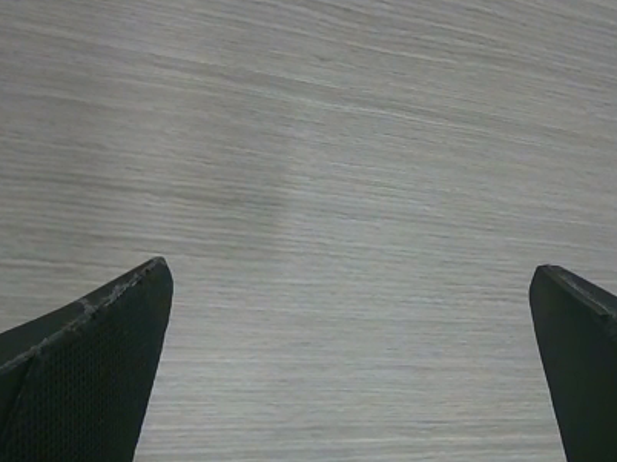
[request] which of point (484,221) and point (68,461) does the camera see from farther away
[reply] The more distant is point (484,221).
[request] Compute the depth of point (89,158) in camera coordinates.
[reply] 31.0 centimeters from the camera.
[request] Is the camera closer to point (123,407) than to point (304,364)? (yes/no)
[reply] Yes
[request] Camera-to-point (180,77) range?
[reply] I'd say 31.7 centimeters.
